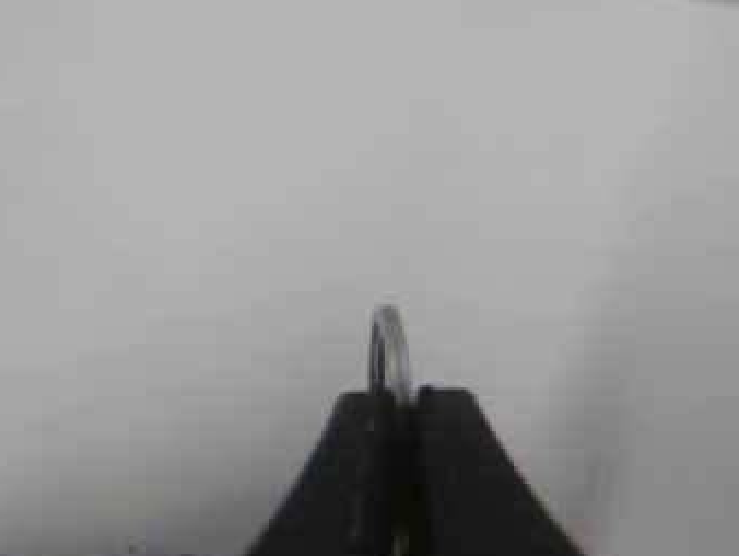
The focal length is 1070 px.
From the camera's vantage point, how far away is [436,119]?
34.5cm

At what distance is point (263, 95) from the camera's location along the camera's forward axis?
14.34 inches

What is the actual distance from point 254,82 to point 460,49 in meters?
0.07

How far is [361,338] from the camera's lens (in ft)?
1.01

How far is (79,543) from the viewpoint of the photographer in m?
0.29

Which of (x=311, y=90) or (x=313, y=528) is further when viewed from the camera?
(x=311, y=90)

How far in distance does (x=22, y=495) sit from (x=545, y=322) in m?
0.15

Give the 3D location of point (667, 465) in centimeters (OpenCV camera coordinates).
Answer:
(7.5, 4.7, 26.9)

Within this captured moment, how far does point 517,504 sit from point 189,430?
0.22m

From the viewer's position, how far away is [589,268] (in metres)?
0.30

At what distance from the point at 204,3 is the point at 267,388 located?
0.16 m

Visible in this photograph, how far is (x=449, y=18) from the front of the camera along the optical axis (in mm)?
368

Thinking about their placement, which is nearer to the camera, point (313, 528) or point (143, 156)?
point (313, 528)

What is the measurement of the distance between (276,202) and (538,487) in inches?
4.91

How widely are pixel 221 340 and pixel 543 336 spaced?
0.306ft

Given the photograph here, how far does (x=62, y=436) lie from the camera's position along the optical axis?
0.31 m

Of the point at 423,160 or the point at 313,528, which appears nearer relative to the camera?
the point at 313,528

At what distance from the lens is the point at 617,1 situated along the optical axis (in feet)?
1.17

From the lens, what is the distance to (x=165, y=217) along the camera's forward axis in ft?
1.13

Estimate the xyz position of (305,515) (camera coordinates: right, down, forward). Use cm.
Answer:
(-0.5, 2.0, 9.0)

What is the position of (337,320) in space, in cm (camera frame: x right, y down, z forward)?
(-0.9, 1.2, 31.2)
